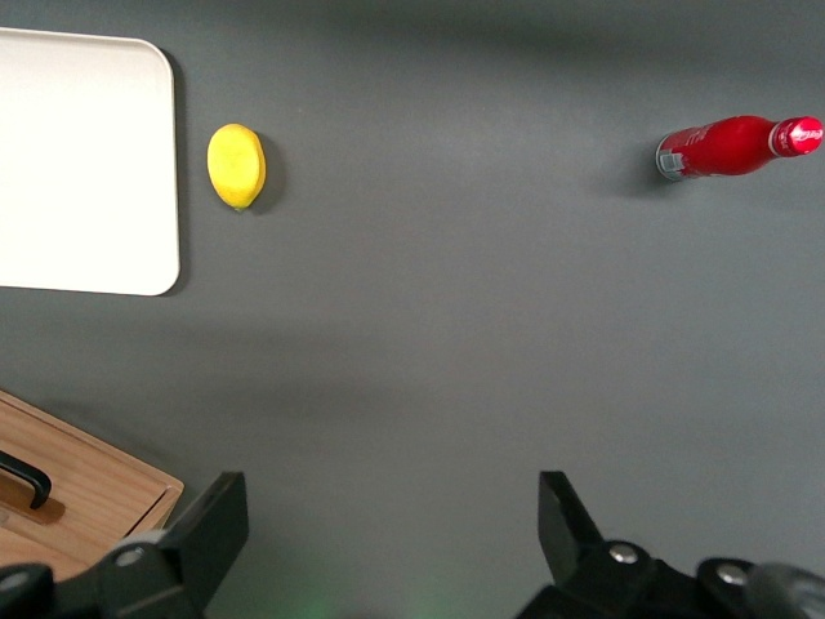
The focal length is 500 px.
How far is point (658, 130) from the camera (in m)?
0.55
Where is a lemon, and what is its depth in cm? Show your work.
Pixel: (236, 161)
Opposite edges: (236, 124), (236, 208)
Apparent size = 208 − 124 = 84 px
Real size ≈ 8.5 cm
Depth = focal length × real size / apparent size = 500 × 8.5 / 84 = 50.6 cm
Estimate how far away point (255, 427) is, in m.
0.61
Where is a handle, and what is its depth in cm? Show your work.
Pixel: (39, 480)
Opposite edges: (11, 455), (46, 501)
Apparent size = √((46 − 11)² + (501 − 455)²) = 58 px
Real size ≈ 5.6 cm
Depth = focal length × real size / apparent size = 500 × 5.6 / 58 = 48.3 cm
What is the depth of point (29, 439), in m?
0.56
